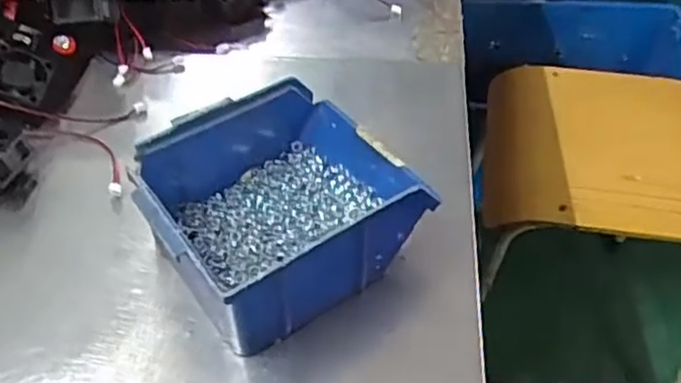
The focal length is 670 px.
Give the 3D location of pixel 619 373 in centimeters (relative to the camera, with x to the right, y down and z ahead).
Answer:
(47.2, 30.8, 114.1)

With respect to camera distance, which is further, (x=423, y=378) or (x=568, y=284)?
(x=568, y=284)

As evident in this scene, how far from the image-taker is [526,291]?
1.091m

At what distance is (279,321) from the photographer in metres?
0.352

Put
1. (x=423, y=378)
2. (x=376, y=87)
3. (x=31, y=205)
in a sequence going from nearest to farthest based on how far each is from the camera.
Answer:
(x=423, y=378), (x=31, y=205), (x=376, y=87)

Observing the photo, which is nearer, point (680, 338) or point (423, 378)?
point (423, 378)

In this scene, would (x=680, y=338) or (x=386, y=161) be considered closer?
(x=386, y=161)

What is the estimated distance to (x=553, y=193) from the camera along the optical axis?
1099 millimetres

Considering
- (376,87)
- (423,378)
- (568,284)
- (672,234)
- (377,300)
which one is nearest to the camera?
(423,378)

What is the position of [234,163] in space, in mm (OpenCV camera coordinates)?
(-66, -18, 425)

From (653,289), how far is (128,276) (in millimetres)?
928

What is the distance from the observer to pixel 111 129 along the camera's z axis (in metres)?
0.482

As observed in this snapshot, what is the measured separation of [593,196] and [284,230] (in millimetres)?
613

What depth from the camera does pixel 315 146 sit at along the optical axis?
1.434 feet

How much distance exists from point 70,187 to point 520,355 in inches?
35.16

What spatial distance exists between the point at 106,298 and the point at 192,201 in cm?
7.6

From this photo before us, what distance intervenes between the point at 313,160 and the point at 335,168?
20mm

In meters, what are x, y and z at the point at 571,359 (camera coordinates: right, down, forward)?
(0.390, 0.282, 1.136)

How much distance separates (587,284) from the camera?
3.524ft

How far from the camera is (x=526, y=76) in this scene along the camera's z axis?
109.5 centimetres

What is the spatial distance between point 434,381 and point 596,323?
85.1cm

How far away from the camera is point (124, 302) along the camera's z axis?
38.3 centimetres

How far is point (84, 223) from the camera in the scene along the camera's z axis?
0.424 meters
